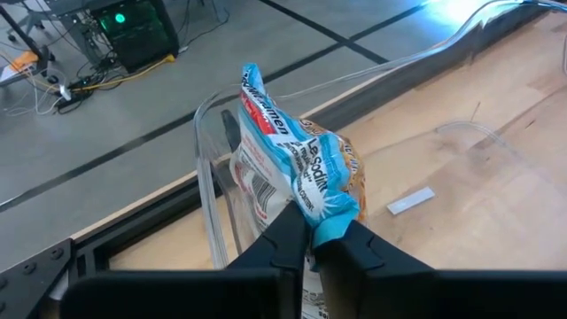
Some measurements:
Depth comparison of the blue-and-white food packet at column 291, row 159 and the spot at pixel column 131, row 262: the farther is the spot at pixel column 131, row 262.
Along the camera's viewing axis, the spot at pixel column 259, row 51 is 2.39 m out.
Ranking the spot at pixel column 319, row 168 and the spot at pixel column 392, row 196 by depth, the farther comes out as the spot at pixel column 392, row 196.
